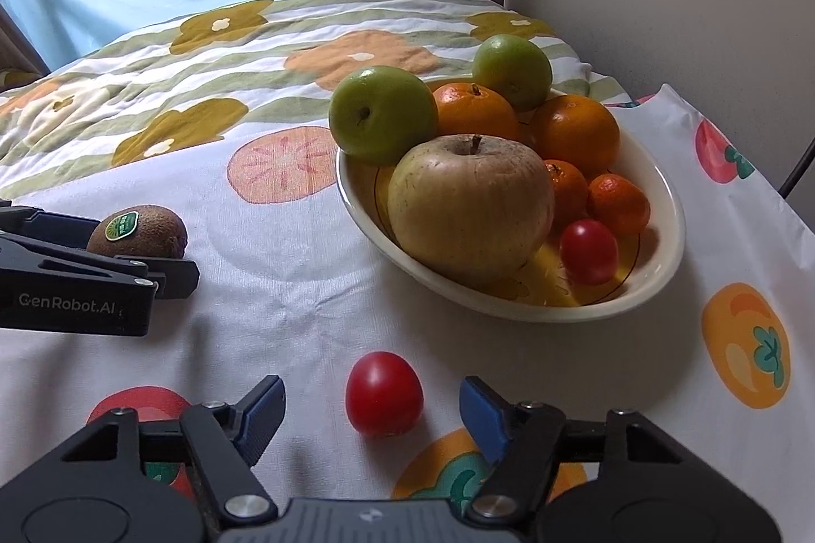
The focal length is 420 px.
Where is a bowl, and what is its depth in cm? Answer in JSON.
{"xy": [540, 292], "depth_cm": 19.4}
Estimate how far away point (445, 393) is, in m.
0.17
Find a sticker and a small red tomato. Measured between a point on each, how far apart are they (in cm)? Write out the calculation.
Sticker: pixel (123, 223), depth ~ 19.0 cm
Small red tomato: pixel (384, 392), depth ~ 13.4 cm
Difference across the image ~ 14.7 cm
Depth difference = 19.0 - 13.4 = 5.6 cm
Total distance = sqrt(difference across the image**2 + depth difference**2) = sqrt(14.7**2 + 5.6**2) = 15.7 cm
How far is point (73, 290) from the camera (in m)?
0.12
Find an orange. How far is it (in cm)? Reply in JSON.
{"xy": [575, 129], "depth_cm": 21.3}
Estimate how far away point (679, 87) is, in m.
0.64
